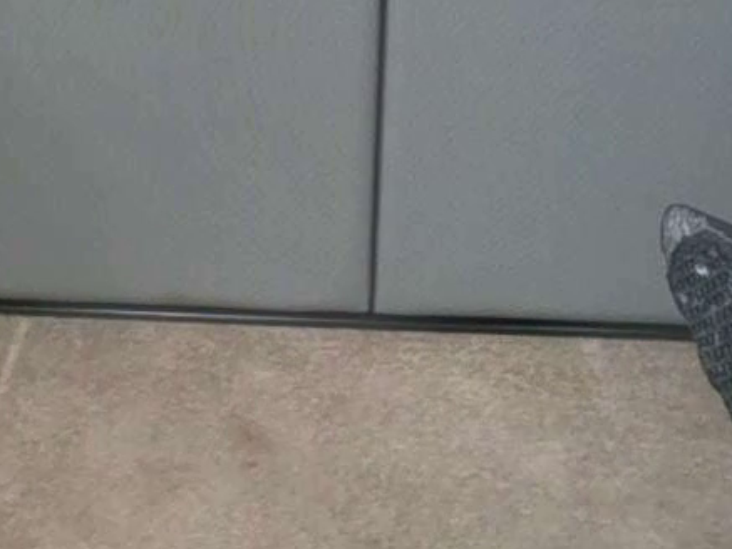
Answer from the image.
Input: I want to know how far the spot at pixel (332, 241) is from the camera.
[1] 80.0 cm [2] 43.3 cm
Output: [1] 80.0 cm
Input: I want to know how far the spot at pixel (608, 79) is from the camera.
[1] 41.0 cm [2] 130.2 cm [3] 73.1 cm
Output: [3] 73.1 cm
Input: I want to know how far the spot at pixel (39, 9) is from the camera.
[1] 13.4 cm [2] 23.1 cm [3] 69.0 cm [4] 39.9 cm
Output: [3] 69.0 cm
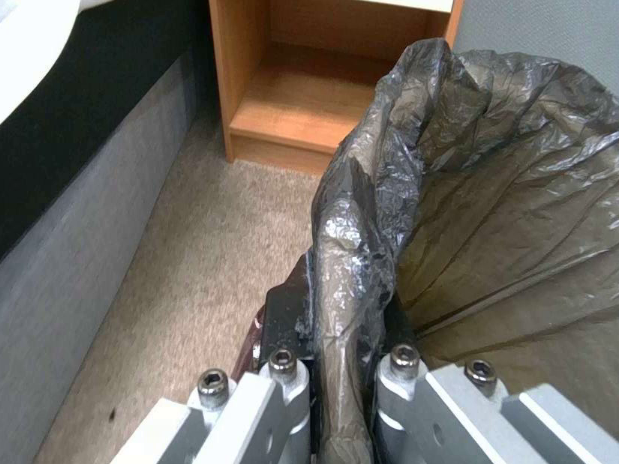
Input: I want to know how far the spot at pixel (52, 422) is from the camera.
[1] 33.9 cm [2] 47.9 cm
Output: [2] 47.9 cm
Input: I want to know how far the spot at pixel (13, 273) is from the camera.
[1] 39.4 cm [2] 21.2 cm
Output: [1] 39.4 cm
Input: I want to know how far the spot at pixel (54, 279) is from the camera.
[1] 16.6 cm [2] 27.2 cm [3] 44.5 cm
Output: [3] 44.5 cm
